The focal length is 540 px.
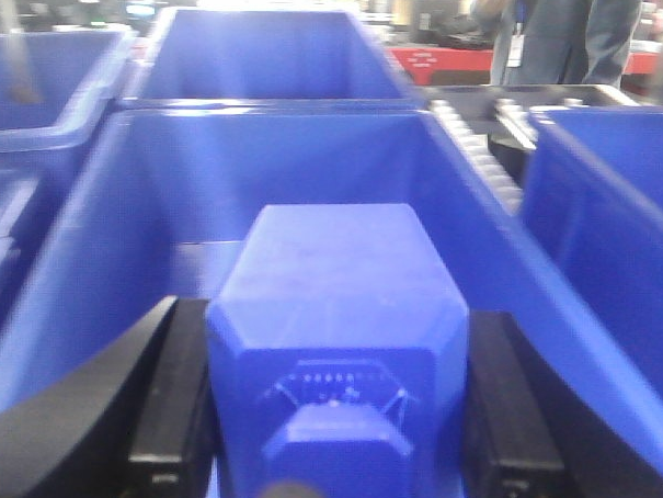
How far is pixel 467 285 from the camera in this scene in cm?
50.8

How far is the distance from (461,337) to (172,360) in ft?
0.170

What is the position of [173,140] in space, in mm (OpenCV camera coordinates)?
(-166, -114, 565)

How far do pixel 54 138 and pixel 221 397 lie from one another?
44.0cm

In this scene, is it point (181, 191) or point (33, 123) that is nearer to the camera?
point (181, 191)

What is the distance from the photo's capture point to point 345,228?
0.115 m

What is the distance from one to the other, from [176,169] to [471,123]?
2.266 ft

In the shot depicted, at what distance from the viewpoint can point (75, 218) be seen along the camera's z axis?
15.61 inches

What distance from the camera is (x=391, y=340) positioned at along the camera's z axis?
8.0 centimetres

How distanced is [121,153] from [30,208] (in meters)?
0.103

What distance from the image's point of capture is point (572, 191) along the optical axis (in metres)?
0.559

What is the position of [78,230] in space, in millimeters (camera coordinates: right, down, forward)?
(-180, -13, 386)

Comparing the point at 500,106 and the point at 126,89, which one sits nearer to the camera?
the point at 126,89

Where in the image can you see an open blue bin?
[150,206]

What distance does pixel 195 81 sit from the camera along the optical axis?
965 millimetres

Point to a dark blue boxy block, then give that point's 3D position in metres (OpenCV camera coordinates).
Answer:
(339,317), at (0.001, 0.011, 0.084)

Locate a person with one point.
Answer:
(557, 37)

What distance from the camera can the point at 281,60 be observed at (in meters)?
0.979

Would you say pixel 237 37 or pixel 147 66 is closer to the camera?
pixel 147 66

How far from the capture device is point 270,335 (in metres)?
0.081
